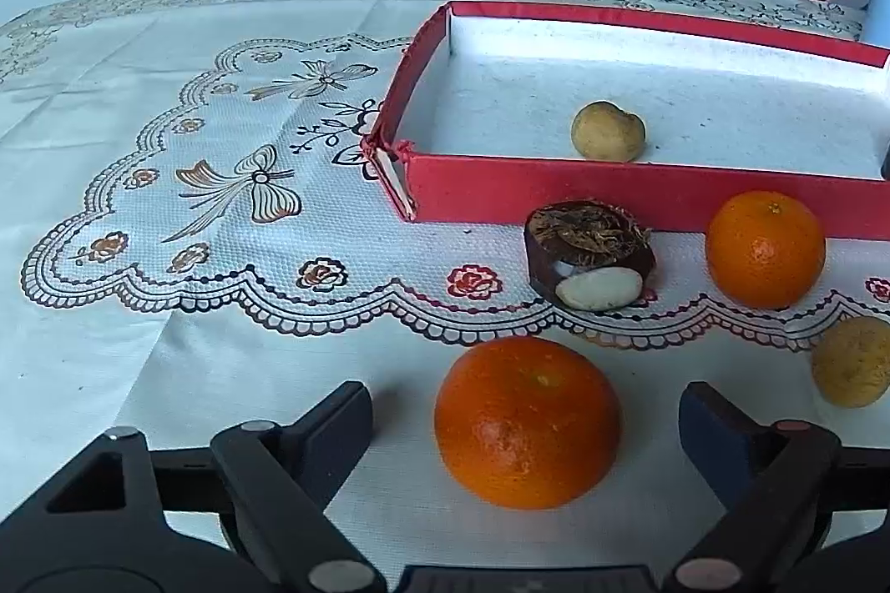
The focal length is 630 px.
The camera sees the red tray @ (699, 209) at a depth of 9 inches.
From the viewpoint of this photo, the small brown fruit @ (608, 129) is 10 inches away.
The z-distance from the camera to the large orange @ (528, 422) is 5 inches.
